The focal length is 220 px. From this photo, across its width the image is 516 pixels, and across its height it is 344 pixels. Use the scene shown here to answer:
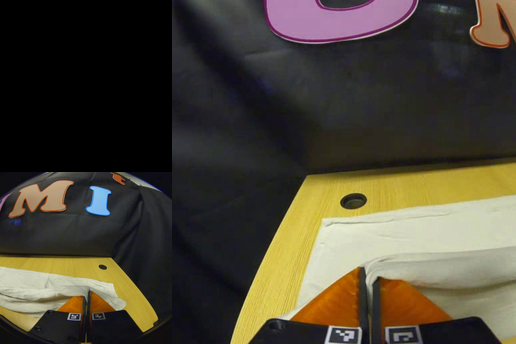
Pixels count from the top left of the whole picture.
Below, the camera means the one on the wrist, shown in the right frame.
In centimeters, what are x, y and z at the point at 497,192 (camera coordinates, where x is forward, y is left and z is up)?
(33.0, -29.1, -4.4)

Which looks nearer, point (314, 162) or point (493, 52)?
point (493, 52)

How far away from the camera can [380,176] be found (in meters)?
0.476

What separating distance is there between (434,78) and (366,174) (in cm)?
28.5

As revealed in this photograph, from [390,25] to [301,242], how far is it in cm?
40.8

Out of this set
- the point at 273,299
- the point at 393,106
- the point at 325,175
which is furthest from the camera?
the point at 325,175

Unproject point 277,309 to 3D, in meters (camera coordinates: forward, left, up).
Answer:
(0.201, 0.088, -0.185)

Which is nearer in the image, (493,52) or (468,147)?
(493,52)

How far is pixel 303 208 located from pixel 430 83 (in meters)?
0.346

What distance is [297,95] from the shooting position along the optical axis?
1.169ft

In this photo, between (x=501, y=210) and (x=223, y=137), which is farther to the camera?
(x=223, y=137)

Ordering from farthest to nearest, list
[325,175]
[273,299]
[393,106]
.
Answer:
1. [325,175]
2. [393,106]
3. [273,299]

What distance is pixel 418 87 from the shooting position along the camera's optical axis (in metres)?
0.316

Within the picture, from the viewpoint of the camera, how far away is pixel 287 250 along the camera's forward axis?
30.2 centimetres

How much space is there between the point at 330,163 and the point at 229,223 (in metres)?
0.309

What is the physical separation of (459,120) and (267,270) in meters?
0.430

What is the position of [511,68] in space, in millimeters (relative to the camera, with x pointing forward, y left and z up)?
(258, -297, 223)

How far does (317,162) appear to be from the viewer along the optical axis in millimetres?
467

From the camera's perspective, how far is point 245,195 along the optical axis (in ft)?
1.535

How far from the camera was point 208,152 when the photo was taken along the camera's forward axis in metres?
0.405

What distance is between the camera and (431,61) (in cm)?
28.3

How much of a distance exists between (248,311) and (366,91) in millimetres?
409

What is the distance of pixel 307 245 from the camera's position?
31.0cm
